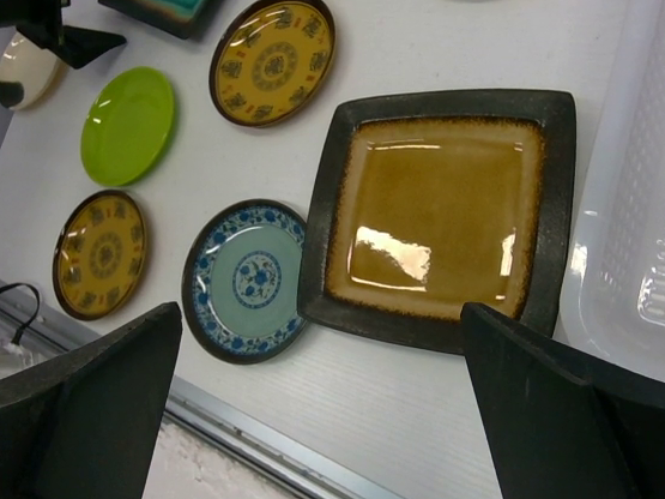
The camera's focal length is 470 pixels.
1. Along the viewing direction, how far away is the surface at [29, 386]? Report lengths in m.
0.083 m
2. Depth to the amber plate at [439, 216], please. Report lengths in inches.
14.4 in
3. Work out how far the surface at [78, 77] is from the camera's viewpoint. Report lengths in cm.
63.3 cm
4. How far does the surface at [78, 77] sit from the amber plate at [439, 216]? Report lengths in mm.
550 mm
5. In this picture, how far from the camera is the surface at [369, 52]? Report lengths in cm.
43.4 cm
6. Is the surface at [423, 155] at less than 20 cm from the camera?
no
